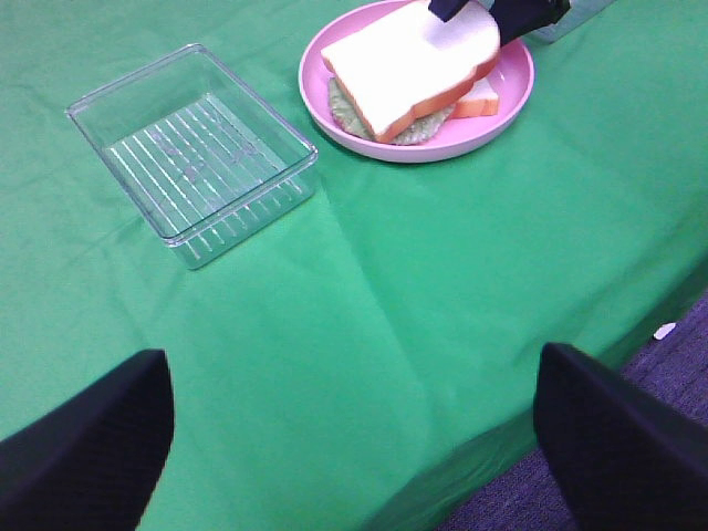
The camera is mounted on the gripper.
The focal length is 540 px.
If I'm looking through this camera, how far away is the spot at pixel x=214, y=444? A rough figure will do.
34cm
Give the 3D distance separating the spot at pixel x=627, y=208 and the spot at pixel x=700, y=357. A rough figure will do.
96cm
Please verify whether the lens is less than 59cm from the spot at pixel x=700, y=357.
no
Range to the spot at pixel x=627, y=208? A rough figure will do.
43cm
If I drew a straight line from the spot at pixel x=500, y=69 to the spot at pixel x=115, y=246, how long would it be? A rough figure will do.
37cm
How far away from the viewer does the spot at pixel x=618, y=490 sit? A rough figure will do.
9cm
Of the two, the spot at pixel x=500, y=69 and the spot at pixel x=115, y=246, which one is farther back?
the spot at pixel x=500, y=69
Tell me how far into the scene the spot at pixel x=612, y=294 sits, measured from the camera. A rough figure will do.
39cm
